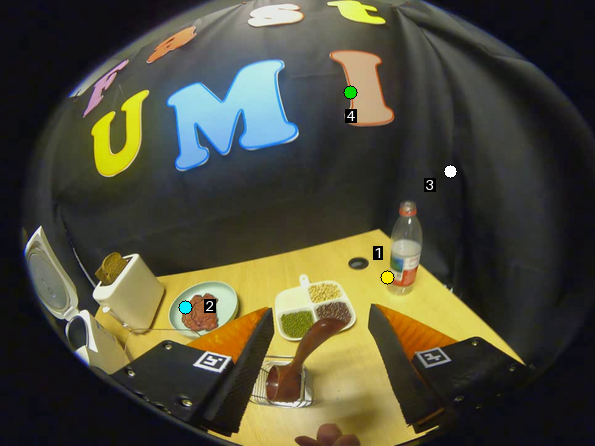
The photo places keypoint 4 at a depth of 16.1 inches.
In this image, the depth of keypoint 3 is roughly 17.7 inches.
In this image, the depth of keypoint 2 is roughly 16.9 inches.
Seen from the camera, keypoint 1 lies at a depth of 16.5 inches.
